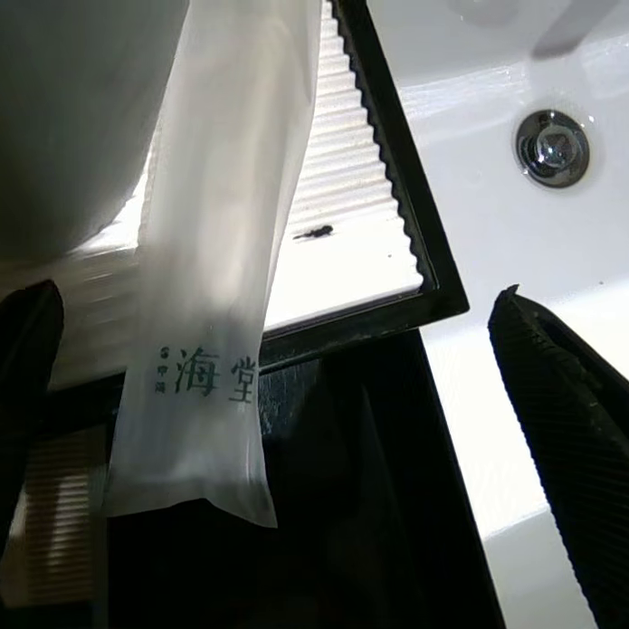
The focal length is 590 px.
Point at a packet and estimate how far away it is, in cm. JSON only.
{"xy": [210, 299], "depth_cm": 12.0}
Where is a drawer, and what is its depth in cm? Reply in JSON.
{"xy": [373, 471], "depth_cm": 18.8}
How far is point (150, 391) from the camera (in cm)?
11.7
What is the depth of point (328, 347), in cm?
14.0
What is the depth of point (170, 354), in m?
0.117
